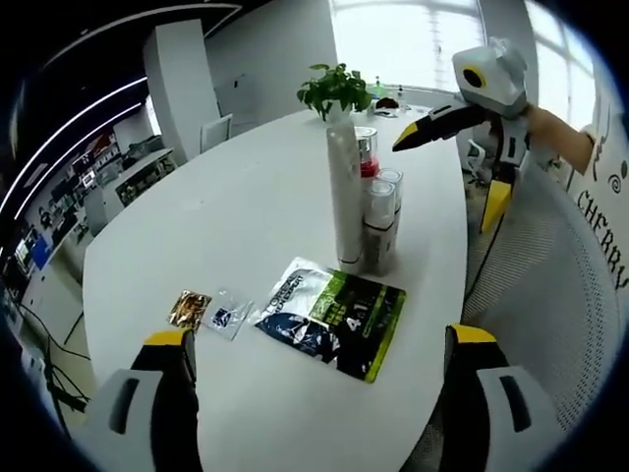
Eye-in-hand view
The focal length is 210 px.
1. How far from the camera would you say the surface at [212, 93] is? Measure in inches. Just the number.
84.1
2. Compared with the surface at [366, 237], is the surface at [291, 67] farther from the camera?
Yes
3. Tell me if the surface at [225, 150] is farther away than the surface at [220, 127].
No
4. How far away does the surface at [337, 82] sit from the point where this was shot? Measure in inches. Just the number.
31.6
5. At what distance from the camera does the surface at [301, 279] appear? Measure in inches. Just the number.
10.6
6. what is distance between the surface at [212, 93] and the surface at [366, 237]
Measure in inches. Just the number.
124.8
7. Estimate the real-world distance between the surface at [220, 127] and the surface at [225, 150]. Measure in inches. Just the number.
18.5
